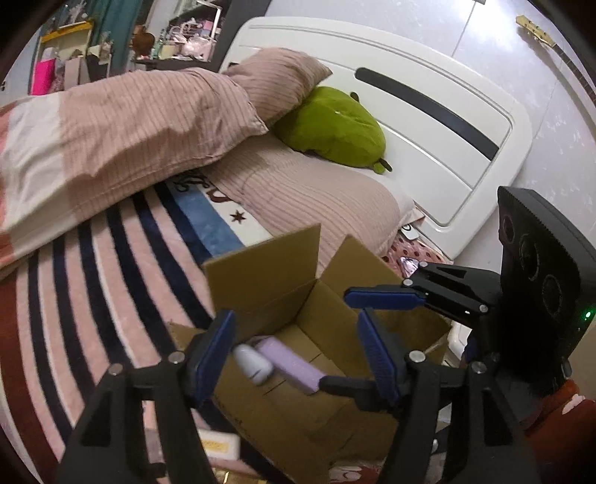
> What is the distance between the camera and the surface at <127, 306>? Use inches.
Looks like 10.0 inches.
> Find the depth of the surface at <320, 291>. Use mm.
Looks like 276 millimetres.
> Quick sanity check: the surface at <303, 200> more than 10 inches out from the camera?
Yes.
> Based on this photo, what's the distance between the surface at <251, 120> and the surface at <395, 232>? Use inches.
Somewhere around 16.0 inches.
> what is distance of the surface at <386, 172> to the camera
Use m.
The camera is 0.620 metres from the surface at <386, 172>.
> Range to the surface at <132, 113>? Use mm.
Maybe 292 millimetres.
